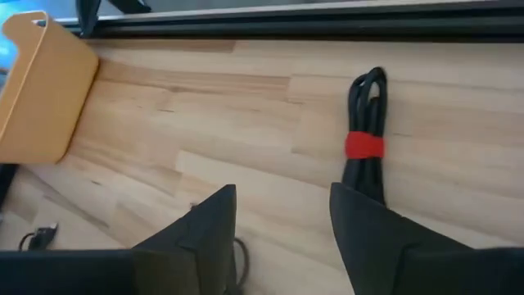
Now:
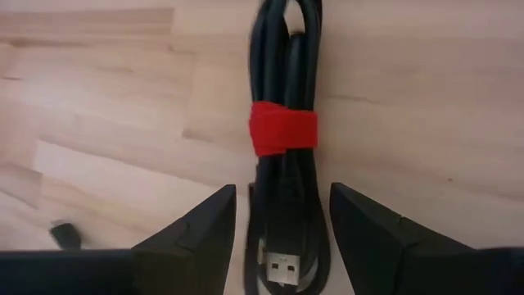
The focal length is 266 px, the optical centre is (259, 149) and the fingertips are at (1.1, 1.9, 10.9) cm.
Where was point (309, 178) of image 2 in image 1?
[378, 174]
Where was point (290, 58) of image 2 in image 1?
[372, 110]
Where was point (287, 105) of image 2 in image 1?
[370, 134]
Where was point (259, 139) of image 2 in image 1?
[353, 151]
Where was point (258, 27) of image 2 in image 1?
[355, 93]
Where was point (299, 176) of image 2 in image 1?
[374, 172]
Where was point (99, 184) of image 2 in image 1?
[226, 181]
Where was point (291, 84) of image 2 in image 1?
[371, 123]
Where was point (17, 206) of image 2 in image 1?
[159, 194]
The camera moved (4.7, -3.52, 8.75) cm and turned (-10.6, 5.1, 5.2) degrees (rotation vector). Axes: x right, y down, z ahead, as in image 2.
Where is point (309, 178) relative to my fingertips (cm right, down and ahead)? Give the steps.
In image 1: (378, 174)
Lens distortion: small
Corrected for the turn = (378, 174) rotated by (10.6, -5.1, -5.2) degrees = (350, 115)
Shift in y = 115 - 178 = -63 px
Pixels from centre = 115 - 149 = -34 px
Depth = (focal length * move down - pixels from centre * move ahead) / shift = (266 * (-3.52) - (-34) * 8.75) / (-63) = (-936.32 - (-297.5)) / (-63) = -638.82 / (-63) = 10.1 cm
Right of the camera = (x - centre x) * depth / focal length = (309 - 259) * 10.1 / 266 = 1.9 cm
Down from the camera = (y - centre y) * depth / focal length = (178 - 149) * 10.1 / 266 = 1.1 cm
Offset = (right, down, depth) - fingertips = (1.9, 1.1, 10.1) - (1.1, 1.9, 10.9) = (0.8, -0.8, -0.8) cm
Between the fingers? yes
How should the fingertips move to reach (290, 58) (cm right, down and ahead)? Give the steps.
In image 1: (372, 110)
Lens distortion: small
Corrected for the turn = (372, 110) rotated by (10.6, -5.1, -5.2) degrees = (343, 51)
Shift in x = 343 - 290 = 53 px
Pixels from centre = 343 - 259 = 84 px
Depth = (focal length * move right - pixels from centre * move ahead) / shift = (266 * 4.7 - 84 * 8.75) / 53 = (1250.2 - 735) / 53 = 515.2 / 53 = 9.7 cm
Right of the camera = (x - centre x) * depth / focal length = (290 - 259) * 9.7 / 266 = 1.1 cm
Down from the camera = (y - centre y) * depth / focal length = (58 - 149) * 9.7 / 266 = -3.3 cm
Offset = (right, down, depth) - fingertips = (1.1, -3.3, 9.7) - (1.1, 1.9, 10.9) = (0.0, -5.2, -1.2) cm
Between the fingers? no
